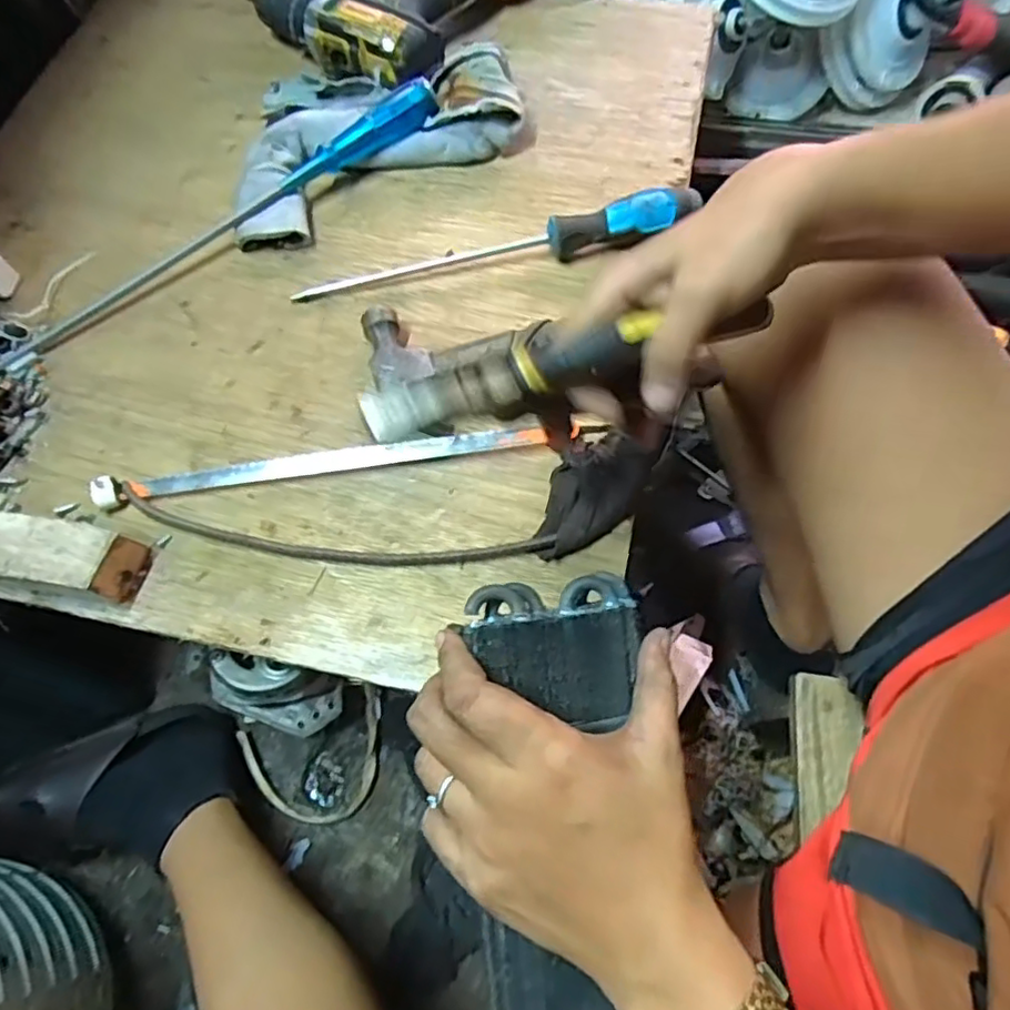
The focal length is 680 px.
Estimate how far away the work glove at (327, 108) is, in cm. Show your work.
Edge pixels: (236, 199), (513, 75)
Physical span across the line of sight ≈ 23.9 cm
Apparent span = √((513 - 236)² + (199 - 75)²) = 303 px
Depth = focal length · physical span / apparent span = 680 · 23.9 / 303 = 53.6 cm
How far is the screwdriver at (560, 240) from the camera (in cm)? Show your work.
Edge pixels: (297, 302), (690, 188)
Physical span across the line of sight ≈ 29.8 cm
Apparent span = √((690 - 297)² + (302 - 188)²) = 409 px
Depth = focal length · physical span / apparent span = 680 · 29.8 / 409 = 49.5 cm
